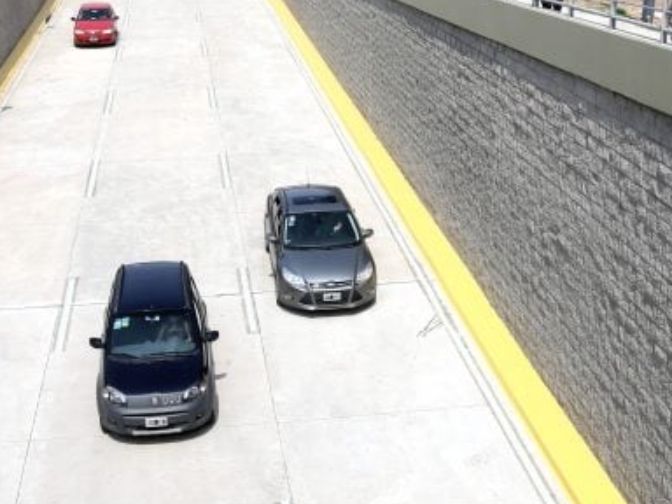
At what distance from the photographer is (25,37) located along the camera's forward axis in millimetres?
38591

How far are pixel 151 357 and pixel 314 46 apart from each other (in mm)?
24766

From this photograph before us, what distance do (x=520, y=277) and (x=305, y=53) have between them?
22231 mm

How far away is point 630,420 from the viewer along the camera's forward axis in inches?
485

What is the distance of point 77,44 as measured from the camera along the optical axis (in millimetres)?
37549

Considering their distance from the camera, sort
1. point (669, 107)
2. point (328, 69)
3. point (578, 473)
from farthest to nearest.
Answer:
point (328, 69) > point (578, 473) > point (669, 107)

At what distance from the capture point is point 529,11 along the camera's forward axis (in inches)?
588

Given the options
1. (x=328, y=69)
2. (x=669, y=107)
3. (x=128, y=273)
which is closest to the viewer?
(x=669, y=107)

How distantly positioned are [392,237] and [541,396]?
6.68m

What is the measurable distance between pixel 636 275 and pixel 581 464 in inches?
116

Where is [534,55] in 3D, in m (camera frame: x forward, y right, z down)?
(14.75, 3.00, -2.99)

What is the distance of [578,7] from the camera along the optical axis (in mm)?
13738

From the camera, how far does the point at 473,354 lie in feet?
53.9

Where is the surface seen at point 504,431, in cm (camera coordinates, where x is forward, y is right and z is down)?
(1429, 241, 255)

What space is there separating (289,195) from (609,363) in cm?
827

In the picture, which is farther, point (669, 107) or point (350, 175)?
point (350, 175)

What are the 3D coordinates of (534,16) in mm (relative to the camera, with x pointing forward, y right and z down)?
(14714, 3005, -3571)

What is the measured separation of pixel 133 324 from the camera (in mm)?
14343

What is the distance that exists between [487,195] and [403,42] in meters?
7.04

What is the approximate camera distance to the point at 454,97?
1930 cm

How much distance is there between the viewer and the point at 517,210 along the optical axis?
16.0 meters

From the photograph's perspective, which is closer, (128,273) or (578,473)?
(578,473)

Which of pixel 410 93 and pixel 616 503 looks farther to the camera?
pixel 410 93
